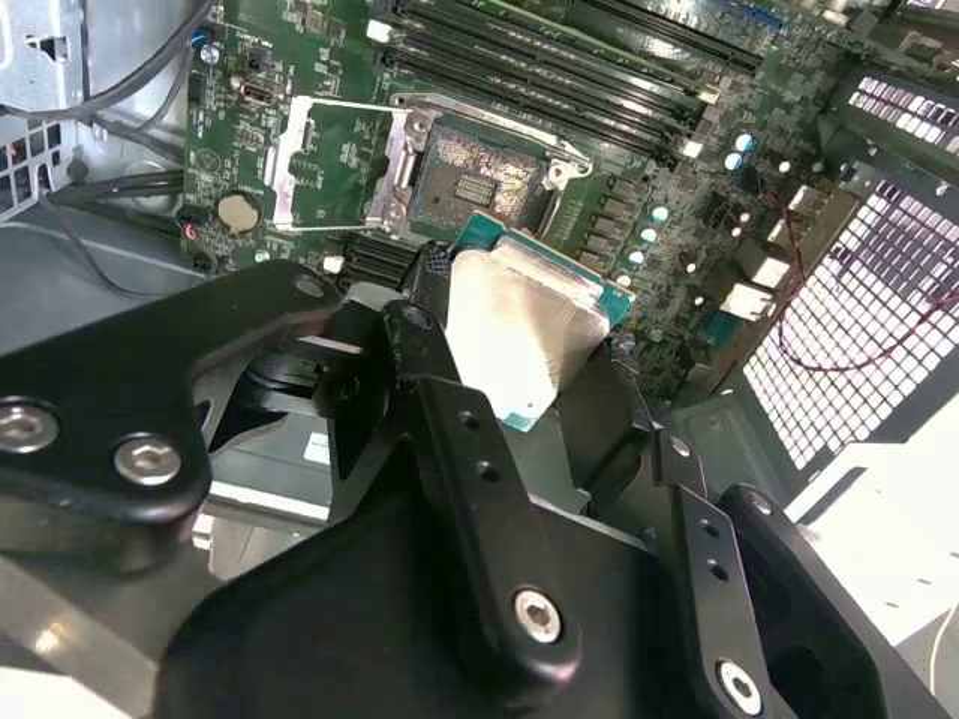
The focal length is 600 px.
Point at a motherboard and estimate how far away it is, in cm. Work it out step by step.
Pixel: (637, 134)
Opposite edges: (186, 198), (827, 198)
Span in pixels = 827 − 186 = 641 px
Real span ≈ 32.1 cm
Depth = focal length × real span / span in pixels = 600 × 32.1 / 641 = 30.0 cm
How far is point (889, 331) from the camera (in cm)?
23.2
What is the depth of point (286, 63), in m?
0.270
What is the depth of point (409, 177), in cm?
29.1
